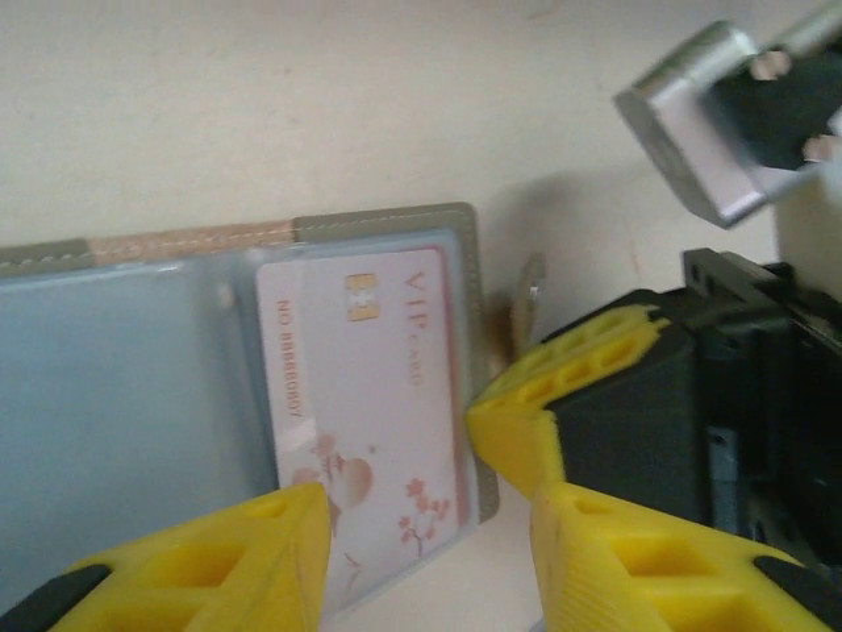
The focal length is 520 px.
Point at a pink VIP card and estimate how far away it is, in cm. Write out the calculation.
Pixel: (369, 395)
Endpoints: (351, 255), (379, 582)
Apparent size = √((379 - 351)² + (582 - 255)²) = 328 px
Real size ≈ 9.3 cm
Depth = focal length · real size / apparent size = 520 · 9.3 / 328 = 14.7 cm
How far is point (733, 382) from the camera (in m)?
0.120
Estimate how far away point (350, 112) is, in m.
0.131
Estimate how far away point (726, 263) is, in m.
0.154
